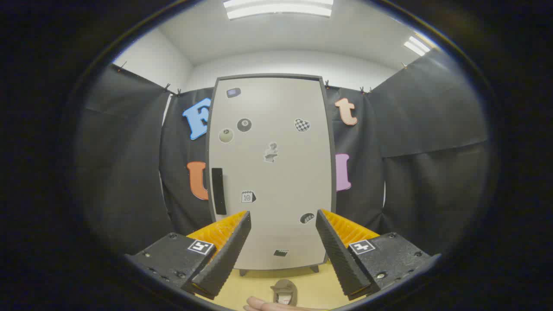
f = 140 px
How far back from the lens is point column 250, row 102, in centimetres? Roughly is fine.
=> 43 cm
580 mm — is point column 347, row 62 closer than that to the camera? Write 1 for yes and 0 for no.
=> 0
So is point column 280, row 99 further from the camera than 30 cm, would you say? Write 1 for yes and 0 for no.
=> 1
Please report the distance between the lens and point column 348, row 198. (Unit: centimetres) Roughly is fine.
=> 92 cm
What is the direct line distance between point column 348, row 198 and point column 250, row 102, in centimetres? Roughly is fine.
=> 97 cm
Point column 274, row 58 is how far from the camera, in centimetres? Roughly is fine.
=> 124 cm
